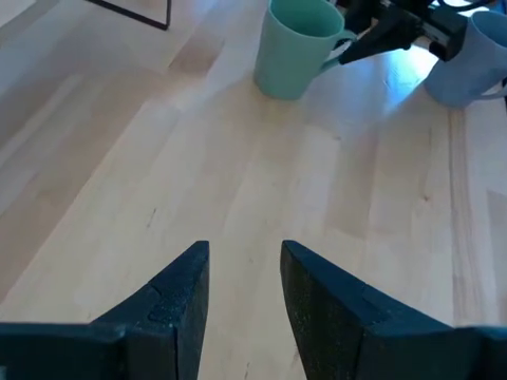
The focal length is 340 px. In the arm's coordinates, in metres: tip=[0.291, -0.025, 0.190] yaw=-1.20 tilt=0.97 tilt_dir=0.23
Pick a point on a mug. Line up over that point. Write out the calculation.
Mug: at (299, 67)
Spot straight below the gripper: (178, 357)
Error right in the image ~ 0.116 m
Error up in the image ~ 0.299 m
Image right, in the arm's axes = (cos(yaw), sin(yaw)) = (cos(-1.20), sin(-1.20)) = (0.362, -0.932)
Image up, in the arm's axes = (-sin(yaw), cos(yaw)) = (0.932, 0.362)
Move = error right * image right + error up * image up = 0.116 * (0.362, -0.932) + 0.299 * (0.932, 0.362) = (0.321, 0.000) m
Target = tip + move = (0.291, -0.025) + (0.321, 0.000) = (0.612, -0.025) m
Distance to move = sqrt(0.321**2 + 0.000**2) = 0.321 m
Lined up already (within 0.02 m)? 0.321 >= 0.02, so no
